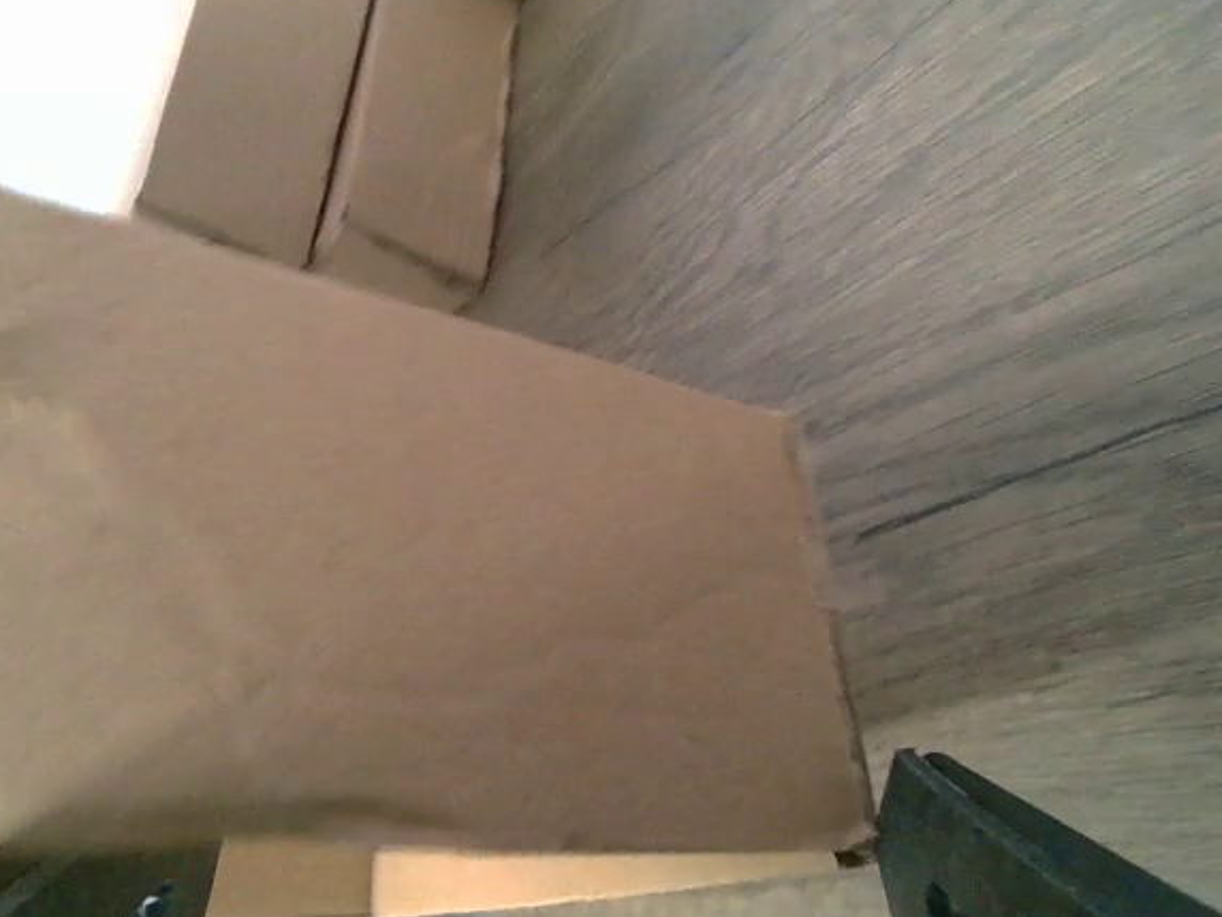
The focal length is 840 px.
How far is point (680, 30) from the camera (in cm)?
26.5
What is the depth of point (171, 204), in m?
0.290
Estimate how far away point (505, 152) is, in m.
0.350
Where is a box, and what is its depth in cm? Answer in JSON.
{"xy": [332, 140], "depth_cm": 32.4}
